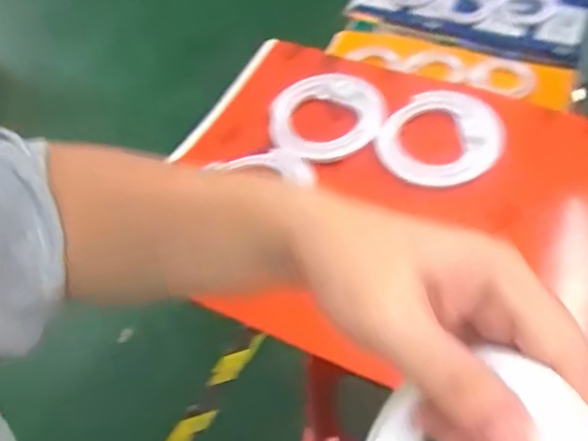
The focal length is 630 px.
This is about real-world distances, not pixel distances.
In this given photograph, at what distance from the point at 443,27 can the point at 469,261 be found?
129.6cm

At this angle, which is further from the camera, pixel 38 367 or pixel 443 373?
pixel 38 367

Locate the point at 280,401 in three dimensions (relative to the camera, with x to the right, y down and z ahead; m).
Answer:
(-0.020, 0.319, 1.147)

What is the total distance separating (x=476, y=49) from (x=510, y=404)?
1280 mm

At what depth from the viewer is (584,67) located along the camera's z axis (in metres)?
1.332

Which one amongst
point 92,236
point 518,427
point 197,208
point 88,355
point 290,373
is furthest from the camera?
point 88,355

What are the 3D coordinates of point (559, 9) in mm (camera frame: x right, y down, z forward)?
(603, -481, 1362)

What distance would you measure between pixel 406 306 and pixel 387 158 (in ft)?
1.544

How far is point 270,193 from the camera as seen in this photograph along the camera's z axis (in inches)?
12.54

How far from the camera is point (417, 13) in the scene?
4.746ft

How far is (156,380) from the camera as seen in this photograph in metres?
1.283

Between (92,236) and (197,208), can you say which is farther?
(92,236)

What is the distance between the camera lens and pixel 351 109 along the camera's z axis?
0.749 metres

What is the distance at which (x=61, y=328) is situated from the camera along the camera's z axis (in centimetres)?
132.8

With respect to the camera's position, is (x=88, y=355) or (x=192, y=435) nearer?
(x=192, y=435)

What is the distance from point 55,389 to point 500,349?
122.7 cm

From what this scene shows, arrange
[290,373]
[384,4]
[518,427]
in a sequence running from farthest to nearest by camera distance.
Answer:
[384,4] → [290,373] → [518,427]

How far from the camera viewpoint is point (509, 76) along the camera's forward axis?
1250mm

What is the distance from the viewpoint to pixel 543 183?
637 millimetres

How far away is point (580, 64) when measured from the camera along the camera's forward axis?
52.24 inches

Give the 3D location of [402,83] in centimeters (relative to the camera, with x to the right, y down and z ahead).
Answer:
(13.4, -16.7, 75.4)

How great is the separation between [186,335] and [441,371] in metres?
1.113

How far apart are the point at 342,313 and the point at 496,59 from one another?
4.020ft
